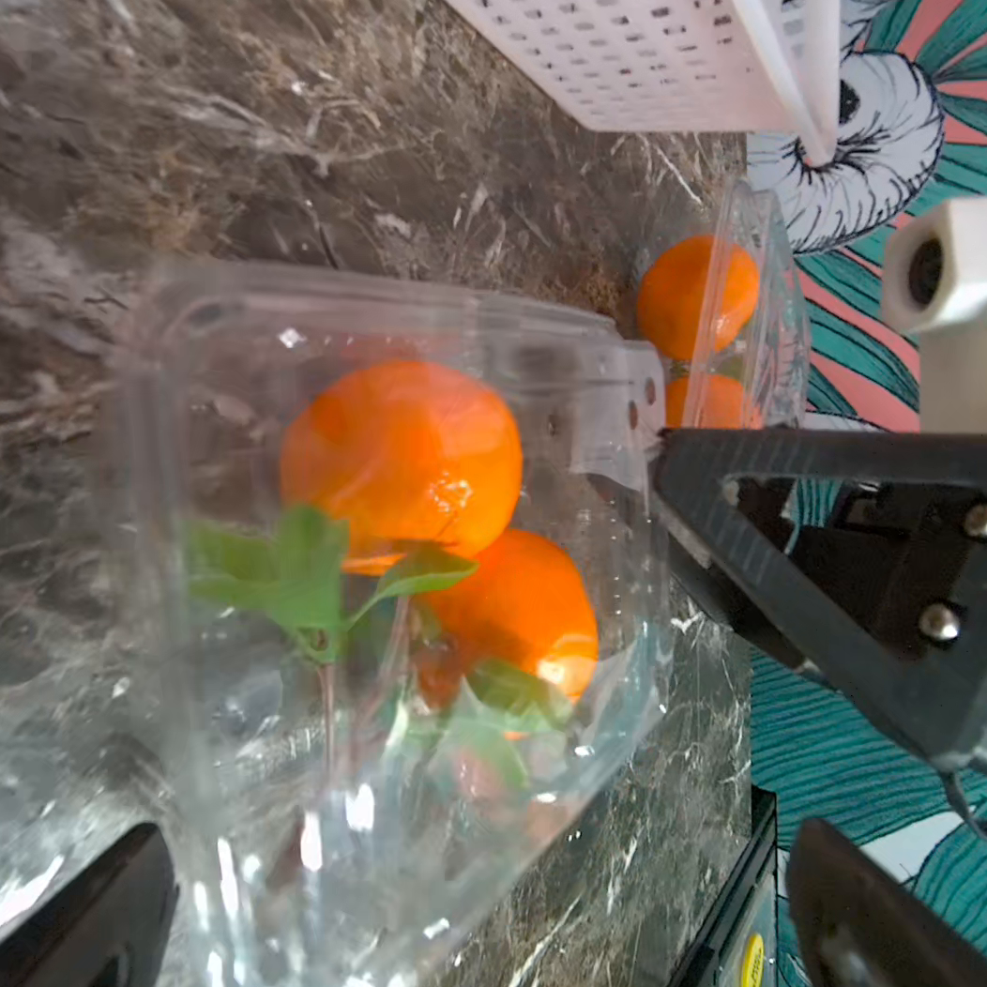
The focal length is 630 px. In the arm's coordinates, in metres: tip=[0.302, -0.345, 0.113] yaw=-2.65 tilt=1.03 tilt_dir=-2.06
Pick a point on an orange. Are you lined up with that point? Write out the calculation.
Orange: pixel (674, 283)
Going straight down, the gripper lands at: (155, 728)
Error right in the image ≈ 0.250 m
Error up in the image ≈ 0.160 m
Image right, in the arm's axes = (cos(yaw), sin(yaw)) = (cos(-2.65), sin(-2.65)) = (-0.882, -0.472)
Image up, in the arm's axes = (-sin(yaw), cos(yaw)) = (0.472, -0.882)
Move = error right × image right + error up × image up = 0.250 × (-0.882, -0.472) + 0.160 × (0.472, -0.882) = (-0.145, -0.259) m
Target = tip + move = (0.302, -0.345) + (-0.145, -0.259) = (0.157, -0.604) m
Distance to move = √((-0.145)² + (-0.259)²) = 0.297 m
Lined up (within 0.02 m)? 0.297 ≥ 0.02, so no
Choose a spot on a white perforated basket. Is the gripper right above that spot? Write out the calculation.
White perforated basket: pixel (668, 40)
Going straight down, the gripper lands at: (155, 728)
Error right in the image ≈ 0.130 m
Error up in the image ≈ 0.197 m
Image right, in the arm's axes = (cos(yaw), sin(yaw)) = (cos(-2.65), sin(-2.65)) = (-0.882, -0.472)
Image up, in the arm's axes = (-sin(yaw), cos(yaw)) = (0.472, -0.882)
Move = error right × image right + error up × image up = 0.130 × (-0.882, -0.472) + 0.197 × (0.472, -0.882) = (-0.022, -0.235) m
Target = tip + move = (0.302, -0.345) + (-0.022, -0.235) = (0.280, -0.580) m
Distance to move = √((-0.022)² + (-0.235)²) = 0.236 m
Lined up (within 0.02 m)? 0.236 ≥ 0.02, so no
